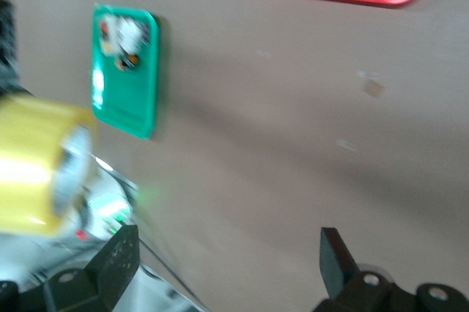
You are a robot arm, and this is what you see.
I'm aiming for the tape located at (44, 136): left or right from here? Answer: left
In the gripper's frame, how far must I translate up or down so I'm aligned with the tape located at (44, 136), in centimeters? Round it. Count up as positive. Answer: 4
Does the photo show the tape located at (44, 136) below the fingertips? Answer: no
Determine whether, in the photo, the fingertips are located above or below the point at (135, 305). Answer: above
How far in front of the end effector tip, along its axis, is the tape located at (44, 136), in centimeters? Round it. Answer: 10
